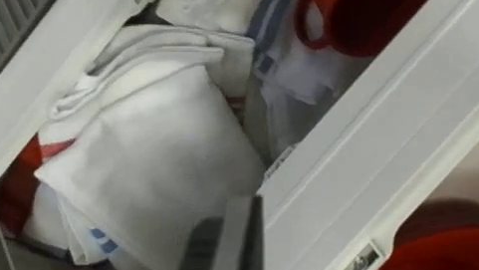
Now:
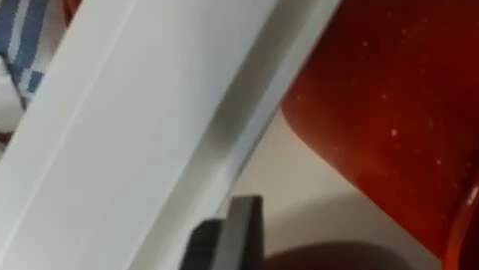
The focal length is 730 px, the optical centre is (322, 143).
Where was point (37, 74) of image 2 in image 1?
[268, 58]
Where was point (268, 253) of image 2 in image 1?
[448, 195]
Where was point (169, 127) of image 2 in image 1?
[467, 84]
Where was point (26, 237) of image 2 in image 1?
[360, 133]
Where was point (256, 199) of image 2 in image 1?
on the gripper
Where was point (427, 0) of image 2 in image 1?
out of view
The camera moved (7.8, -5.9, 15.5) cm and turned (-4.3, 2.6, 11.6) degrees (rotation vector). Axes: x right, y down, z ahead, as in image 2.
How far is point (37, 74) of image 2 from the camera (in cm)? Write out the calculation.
Same point in image 1: (268, 58)
Lens distortion: small
Without the rotation = (268, 58) rotated by (4.3, -2.6, -11.6) degrees = (212, 18)
Parallax in x = 212 - 37 = 175 px
Pixels from centre = 212 - 322 = -110 px
Depth = (focal length × move right - pixels from centre × move ahead) / parallax = (730 × 7.8 - (-110) × 15.5) / 175 = (5694 - (-1705)) / 175 = 7399 / 175 = 42.3 cm
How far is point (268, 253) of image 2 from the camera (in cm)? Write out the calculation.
Same point in image 1: (448, 195)
Lens distortion: small
Without the rotation = (448, 195) rotated by (4.3, -2.6, -11.6) degrees = (416, 117)
Parallax in x = 416 - 268 = 148 px
Pixels from centre = 416 - 322 = 94 px
Depth = (focal length × move right - pixels from centre × move ahead) / parallax = (730 × 7.8 - 94 × 15.5) / 148 = (5694 - 1457) / 148 = 4237 / 148 = 28.6 cm
